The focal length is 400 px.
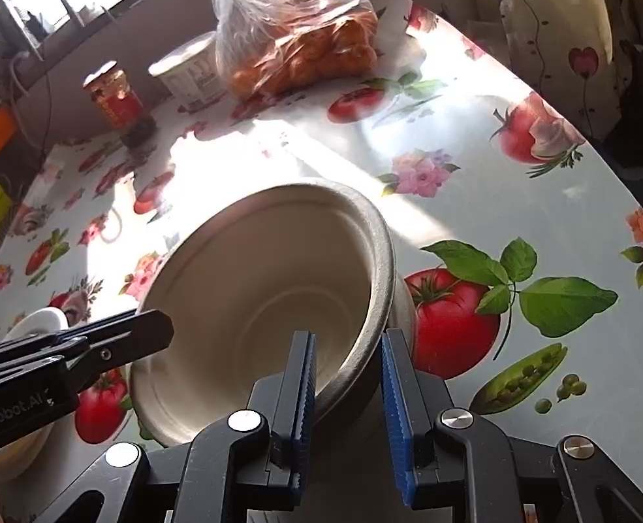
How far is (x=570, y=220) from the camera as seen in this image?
20.3 centimetres

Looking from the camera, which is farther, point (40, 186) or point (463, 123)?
point (40, 186)

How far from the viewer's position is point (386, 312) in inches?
4.88

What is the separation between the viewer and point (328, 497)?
0.549 feet

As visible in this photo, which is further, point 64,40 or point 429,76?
point 64,40

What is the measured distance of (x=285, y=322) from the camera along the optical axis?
19.9cm

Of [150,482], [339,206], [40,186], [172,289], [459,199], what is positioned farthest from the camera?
[40,186]

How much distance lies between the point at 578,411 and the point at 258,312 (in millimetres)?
165

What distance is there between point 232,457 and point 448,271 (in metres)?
0.178

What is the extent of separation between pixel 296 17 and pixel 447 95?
241mm

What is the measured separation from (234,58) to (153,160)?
0.177 m

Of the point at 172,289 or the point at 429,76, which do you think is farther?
the point at 429,76

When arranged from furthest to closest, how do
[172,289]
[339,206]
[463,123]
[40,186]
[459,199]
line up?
[40,186] → [463,123] → [459,199] → [172,289] → [339,206]

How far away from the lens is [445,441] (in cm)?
7.5

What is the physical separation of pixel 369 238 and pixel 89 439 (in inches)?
10.17

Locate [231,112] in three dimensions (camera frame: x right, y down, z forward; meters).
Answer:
(-0.121, -0.196, 0.497)

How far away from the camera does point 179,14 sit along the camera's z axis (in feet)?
2.073

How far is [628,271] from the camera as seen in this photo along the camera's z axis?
0.168 m

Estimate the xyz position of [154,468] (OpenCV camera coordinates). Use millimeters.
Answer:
(-35, 43, 70)

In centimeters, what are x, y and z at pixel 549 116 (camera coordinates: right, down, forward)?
(16.4, -10.3, 24.2)

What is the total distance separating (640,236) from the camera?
0.566 feet

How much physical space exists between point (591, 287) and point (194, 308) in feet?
0.678

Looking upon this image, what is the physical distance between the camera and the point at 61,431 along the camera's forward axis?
259mm
